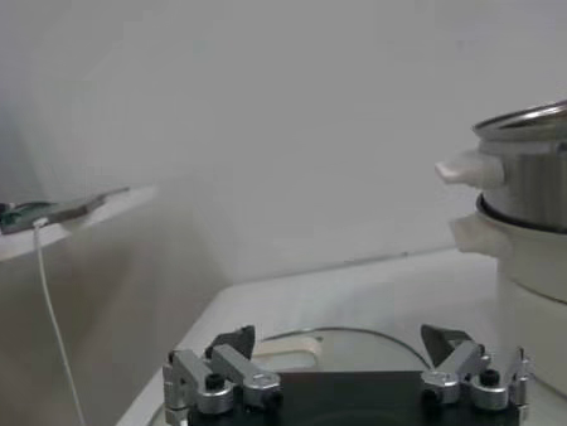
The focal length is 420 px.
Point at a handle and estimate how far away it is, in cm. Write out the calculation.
Position in the image: (474, 169)
Endpoints: (439, 163), (502, 173)
Span in the image = sqrt((502 - 439)^2 + (173 - 163)^2) = 64 px
Physical span ≈ 5.4 cm
Distance = focal length * physical span / span in the image = 420 * 5.4 / 64 = 35.4 cm
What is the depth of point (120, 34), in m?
0.671
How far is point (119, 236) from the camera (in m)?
0.771
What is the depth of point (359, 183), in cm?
70.3
